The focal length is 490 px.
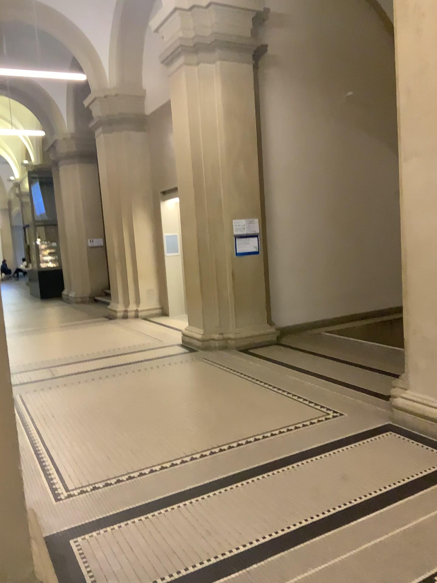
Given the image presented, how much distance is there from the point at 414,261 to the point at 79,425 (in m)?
3.04

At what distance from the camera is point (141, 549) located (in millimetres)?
2439

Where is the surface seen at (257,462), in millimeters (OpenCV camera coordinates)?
(273, 1217, 3334)

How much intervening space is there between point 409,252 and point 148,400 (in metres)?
2.71

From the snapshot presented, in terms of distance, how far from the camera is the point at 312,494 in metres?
2.86

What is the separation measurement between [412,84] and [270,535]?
10.2 feet

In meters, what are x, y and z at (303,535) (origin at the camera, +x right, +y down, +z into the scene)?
(0.44, 1.28, 2.48)

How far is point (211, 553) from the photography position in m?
2.37

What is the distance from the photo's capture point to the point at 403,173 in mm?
3670

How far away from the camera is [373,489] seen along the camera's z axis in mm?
2855

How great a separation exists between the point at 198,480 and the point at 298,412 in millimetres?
1351

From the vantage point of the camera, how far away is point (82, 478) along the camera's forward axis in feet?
10.6

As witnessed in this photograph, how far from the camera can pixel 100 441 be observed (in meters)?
3.83

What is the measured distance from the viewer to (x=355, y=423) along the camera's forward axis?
387 cm

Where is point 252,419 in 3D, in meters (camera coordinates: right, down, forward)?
(0.30, 1.14, 4.12)

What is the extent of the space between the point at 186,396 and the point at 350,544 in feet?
8.29

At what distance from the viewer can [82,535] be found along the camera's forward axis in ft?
8.57
